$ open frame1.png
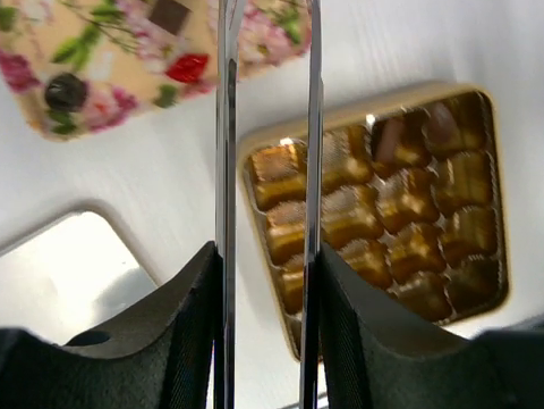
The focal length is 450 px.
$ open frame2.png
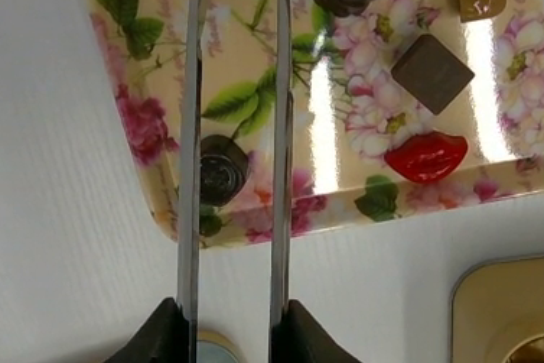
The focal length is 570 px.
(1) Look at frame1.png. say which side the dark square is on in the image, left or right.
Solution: left
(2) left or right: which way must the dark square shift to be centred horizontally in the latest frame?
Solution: left
